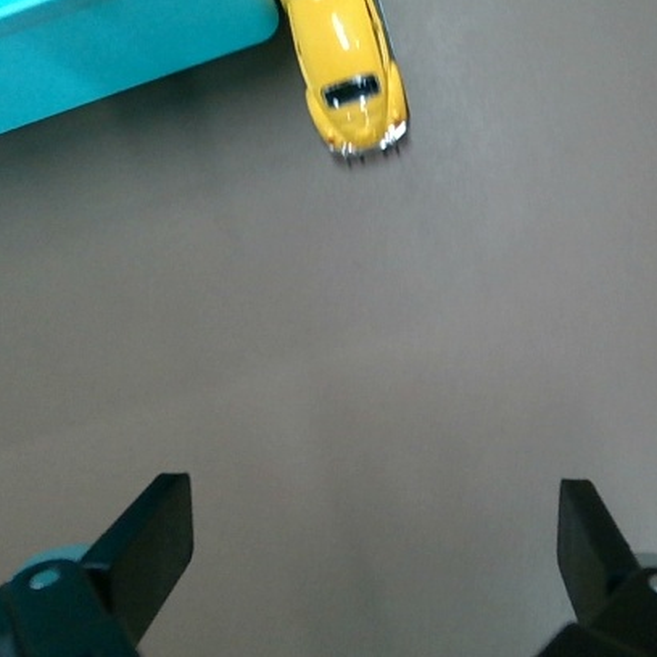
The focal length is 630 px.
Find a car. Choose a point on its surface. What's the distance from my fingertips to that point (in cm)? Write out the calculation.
Where the fingertips would meet: at (376, 513), depth ≈ 16.4 cm
Car: at (342, 41), depth ≈ 28.4 cm
Forward = object depth − fingertip depth = 28.4 − 16.4 = 12.0 cm
Right of the fingertips ≈ -2.3 cm
Down from the fingertips ≈ -17.0 cm
Distance = √(forward² + right² + down²) = √(12.0² + (-2.3)² + (-17.0)²) = 20.9 cm
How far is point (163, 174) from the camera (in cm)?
32.1
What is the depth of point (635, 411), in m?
0.302
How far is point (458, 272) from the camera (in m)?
0.310
